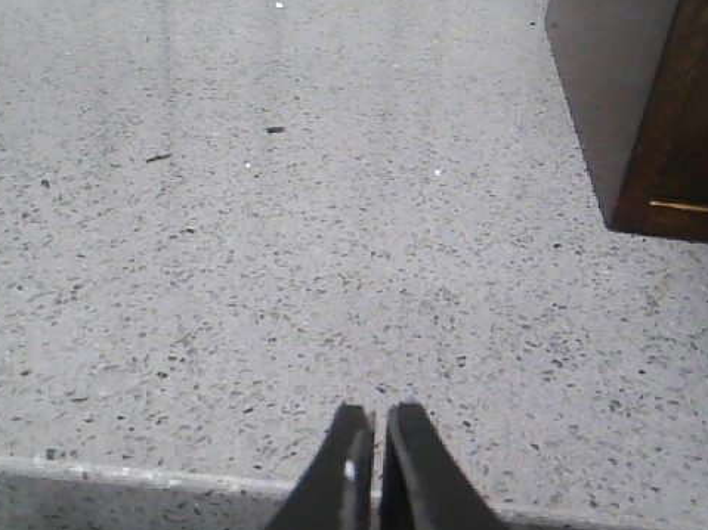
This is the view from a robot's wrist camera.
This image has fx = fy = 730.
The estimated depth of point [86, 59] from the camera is 15 inches.
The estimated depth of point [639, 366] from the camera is 8 inches.
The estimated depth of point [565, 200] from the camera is 11 inches.
